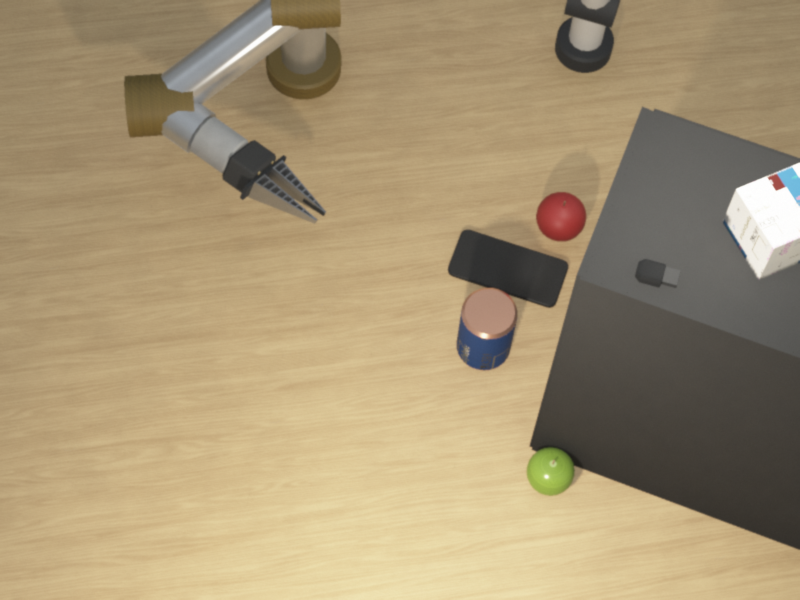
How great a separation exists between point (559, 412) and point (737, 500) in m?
0.26

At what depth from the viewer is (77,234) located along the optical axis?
242.8 centimetres

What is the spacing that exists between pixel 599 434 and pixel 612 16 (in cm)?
63.1

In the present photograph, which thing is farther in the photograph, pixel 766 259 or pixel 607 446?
pixel 607 446

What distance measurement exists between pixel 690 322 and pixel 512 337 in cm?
48.5

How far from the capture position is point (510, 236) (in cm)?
245.1

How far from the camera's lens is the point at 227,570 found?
2220 mm

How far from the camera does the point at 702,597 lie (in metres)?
2.23

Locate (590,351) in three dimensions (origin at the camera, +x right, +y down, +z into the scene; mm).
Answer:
(219, 59, 1998)

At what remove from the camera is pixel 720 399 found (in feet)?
6.49

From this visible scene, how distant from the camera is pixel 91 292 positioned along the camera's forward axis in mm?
2389

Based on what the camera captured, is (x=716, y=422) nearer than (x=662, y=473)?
Yes

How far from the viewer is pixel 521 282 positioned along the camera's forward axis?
241.0cm

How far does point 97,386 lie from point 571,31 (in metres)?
0.86

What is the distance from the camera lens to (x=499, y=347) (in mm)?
2294

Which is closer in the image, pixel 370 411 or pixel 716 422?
pixel 716 422

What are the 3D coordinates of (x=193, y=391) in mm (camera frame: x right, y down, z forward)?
(-277, 123, 2329)
